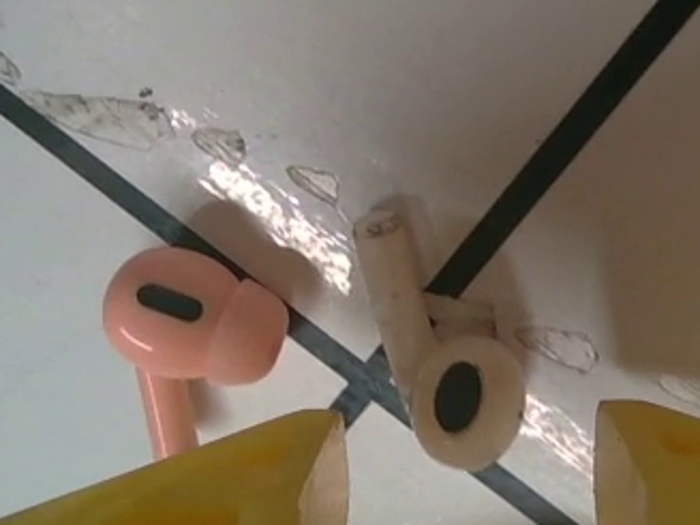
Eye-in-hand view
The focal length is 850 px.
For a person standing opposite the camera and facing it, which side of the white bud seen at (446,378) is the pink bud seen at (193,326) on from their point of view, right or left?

right

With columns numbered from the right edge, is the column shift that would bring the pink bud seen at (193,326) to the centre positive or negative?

negative

